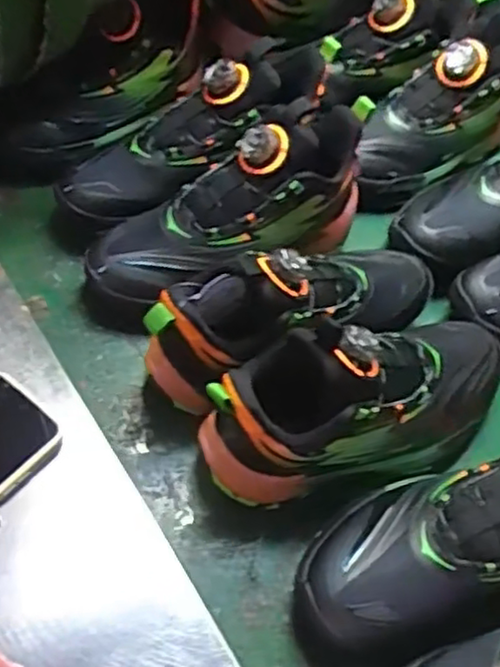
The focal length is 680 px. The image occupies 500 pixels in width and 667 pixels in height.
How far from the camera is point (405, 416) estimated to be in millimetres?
487

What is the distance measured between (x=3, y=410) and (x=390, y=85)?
50.9 cm

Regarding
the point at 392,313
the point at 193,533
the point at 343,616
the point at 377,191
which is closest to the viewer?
the point at 343,616

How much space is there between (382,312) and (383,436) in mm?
123

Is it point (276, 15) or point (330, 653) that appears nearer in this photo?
point (330, 653)

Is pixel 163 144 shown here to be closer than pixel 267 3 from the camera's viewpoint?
Yes

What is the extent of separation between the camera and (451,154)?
687mm

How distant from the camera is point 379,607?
1.365ft

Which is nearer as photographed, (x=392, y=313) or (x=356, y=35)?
(x=392, y=313)

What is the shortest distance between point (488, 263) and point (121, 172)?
31.8 centimetres

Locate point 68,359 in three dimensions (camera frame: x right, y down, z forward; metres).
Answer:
(-0.149, 0.022, 0.550)

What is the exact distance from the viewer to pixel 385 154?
2.198 feet

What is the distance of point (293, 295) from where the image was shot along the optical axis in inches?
18.95

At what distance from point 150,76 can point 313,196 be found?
20.5cm

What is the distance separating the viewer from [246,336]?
48.4cm

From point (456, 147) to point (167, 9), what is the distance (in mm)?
325

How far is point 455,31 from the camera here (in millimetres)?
683

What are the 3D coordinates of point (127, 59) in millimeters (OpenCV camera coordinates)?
(-111, -241, 632)

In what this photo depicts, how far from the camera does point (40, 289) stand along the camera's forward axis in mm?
600

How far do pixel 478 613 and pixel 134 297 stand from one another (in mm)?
341

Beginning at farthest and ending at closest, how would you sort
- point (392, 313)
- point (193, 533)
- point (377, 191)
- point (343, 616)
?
point (377, 191)
point (392, 313)
point (193, 533)
point (343, 616)

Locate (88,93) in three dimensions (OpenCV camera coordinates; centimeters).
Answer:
(-14.8, -21.5, 63.6)

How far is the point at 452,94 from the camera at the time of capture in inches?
26.29
